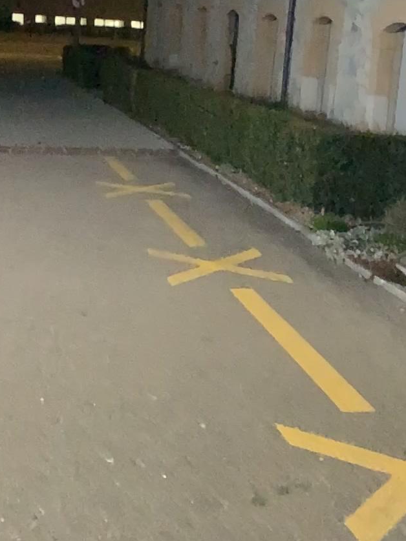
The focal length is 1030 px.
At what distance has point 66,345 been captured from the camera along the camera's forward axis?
197 inches

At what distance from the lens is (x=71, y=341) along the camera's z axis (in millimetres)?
5073

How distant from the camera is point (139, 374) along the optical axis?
4670mm

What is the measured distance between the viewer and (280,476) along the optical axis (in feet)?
12.2

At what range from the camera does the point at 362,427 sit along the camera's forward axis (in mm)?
4226

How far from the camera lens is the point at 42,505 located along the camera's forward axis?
3.44 meters
